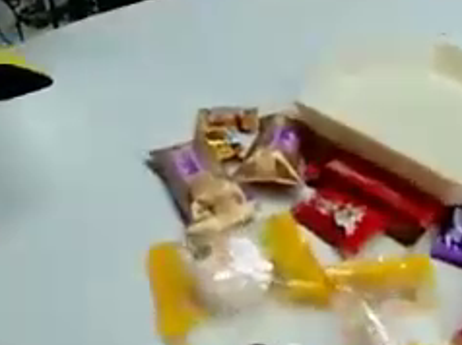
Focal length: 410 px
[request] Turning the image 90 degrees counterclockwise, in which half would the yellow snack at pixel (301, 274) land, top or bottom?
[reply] Top.
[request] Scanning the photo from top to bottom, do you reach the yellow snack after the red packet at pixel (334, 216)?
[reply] Yes.
